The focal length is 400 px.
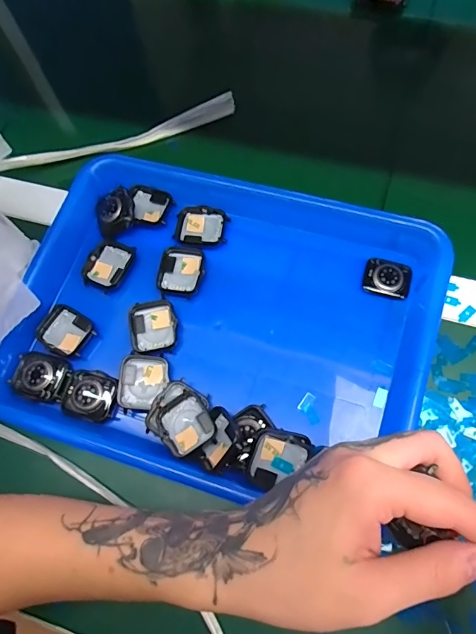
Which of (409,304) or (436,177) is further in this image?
(436,177)

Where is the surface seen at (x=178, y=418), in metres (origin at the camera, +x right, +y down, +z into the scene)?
(-0.045, 0.078, 0.304)

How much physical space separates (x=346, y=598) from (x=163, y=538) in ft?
0.293

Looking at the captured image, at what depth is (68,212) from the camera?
376 mm

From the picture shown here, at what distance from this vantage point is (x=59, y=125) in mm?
892

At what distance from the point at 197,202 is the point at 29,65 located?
648 millimetres

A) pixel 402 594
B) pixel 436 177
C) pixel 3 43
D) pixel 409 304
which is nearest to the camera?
pixel 402 594

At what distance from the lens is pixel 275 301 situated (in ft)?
1.149

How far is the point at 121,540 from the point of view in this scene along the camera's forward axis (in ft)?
0.636

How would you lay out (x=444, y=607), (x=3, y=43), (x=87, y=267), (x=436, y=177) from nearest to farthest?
1. (x=444, y=607)
2. (x=87, y=267)
3. (x=436, y=177)
4. (x=3, y=43)

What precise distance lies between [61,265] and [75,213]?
0.049 metres

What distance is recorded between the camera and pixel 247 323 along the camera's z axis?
1.125 feet

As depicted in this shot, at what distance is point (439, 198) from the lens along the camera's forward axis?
0.532 metres

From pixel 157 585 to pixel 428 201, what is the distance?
537mm

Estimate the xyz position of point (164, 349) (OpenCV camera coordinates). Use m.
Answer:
(-0.059, 0.027, 0.330)

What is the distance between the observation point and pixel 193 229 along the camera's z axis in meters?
0.378

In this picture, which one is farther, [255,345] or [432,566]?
[255,345]

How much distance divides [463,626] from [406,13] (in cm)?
58.8

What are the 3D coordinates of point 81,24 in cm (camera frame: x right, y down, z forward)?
(-34.9, -65.5, 99.8)

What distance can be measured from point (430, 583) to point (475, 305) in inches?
9.31

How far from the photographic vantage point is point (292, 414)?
30.7 centimetres

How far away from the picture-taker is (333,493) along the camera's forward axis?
0.163m

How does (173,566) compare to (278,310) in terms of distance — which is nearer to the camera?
(173,566)
